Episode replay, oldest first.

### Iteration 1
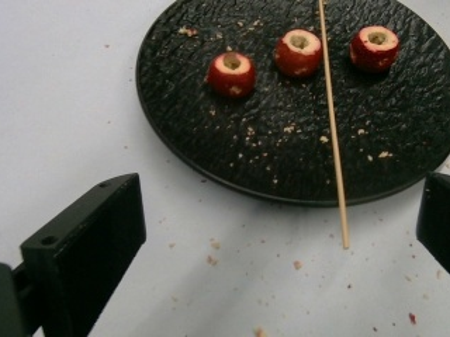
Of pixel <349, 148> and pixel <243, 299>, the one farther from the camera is pixel <349, 148>.

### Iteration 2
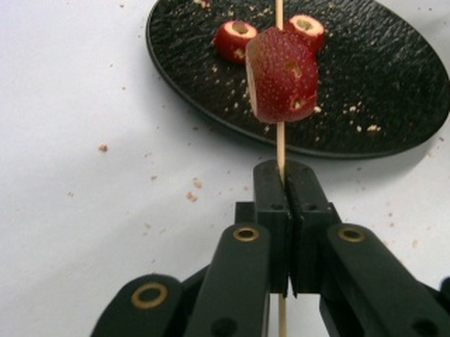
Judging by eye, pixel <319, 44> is 21 centimeters from the camera.

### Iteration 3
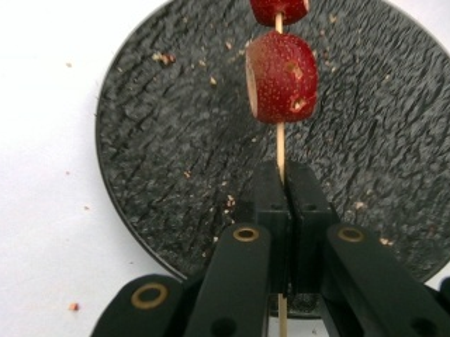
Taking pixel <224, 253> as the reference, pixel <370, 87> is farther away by 12 centimeters.
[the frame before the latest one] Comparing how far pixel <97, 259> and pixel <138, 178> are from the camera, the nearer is pixel <97, 259>.
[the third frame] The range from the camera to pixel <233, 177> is 16 centimeters.
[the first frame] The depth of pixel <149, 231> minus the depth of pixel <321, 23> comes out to -4 centimeters.
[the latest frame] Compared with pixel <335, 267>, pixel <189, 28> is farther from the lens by 13 centimeters.
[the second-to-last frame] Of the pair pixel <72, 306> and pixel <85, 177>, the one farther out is pixel <85, 177>.
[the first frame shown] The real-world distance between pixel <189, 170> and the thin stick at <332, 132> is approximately 9 centimeters.
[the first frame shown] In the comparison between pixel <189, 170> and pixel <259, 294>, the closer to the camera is pixel <259, 294>.
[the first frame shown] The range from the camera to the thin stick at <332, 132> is 18 centimeters.
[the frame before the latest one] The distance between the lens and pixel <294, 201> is 8 centimeters.
